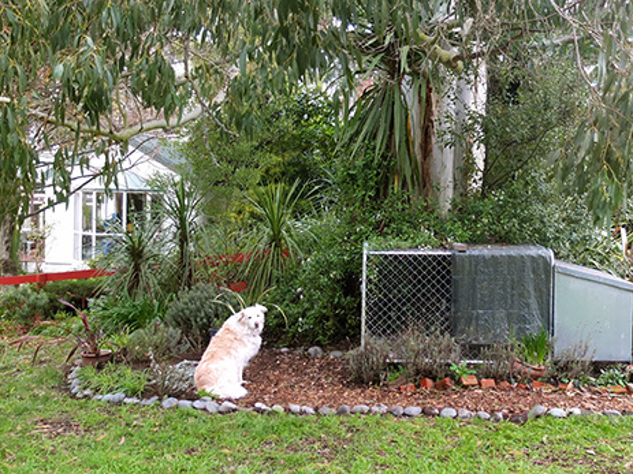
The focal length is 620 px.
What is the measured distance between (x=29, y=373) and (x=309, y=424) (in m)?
3.21

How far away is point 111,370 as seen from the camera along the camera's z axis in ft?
18.3

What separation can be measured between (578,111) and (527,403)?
293 cm

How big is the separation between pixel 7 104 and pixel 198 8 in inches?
61.7

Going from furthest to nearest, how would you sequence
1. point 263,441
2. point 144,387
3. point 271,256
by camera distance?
1. point 271,256
2. point 144,387
3. point 263,441

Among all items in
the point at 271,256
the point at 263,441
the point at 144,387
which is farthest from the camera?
the point at 271,256

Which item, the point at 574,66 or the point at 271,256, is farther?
the point at 271,256

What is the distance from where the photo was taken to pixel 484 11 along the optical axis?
642 cm

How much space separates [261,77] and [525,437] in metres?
3.70

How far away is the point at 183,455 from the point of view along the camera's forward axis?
3.92 meters

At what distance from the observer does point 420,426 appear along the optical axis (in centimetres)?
440

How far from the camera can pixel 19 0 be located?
4045 millimetres

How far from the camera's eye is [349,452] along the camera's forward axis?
3.96 m

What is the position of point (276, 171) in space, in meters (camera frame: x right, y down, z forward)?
(-0.67, -1.11, 10.45)

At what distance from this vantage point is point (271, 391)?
538 cm

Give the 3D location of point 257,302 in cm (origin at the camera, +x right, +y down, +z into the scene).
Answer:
(-68, 76, 719)

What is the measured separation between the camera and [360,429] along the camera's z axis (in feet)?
14.3

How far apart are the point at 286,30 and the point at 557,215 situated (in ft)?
12.1

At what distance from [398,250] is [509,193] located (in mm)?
1321

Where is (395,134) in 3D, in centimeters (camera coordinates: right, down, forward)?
(84, -108, 658)

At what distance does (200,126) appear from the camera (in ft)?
32.3

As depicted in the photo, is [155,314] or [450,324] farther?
[155,314]

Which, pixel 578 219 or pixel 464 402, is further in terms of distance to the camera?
pixel 578 219
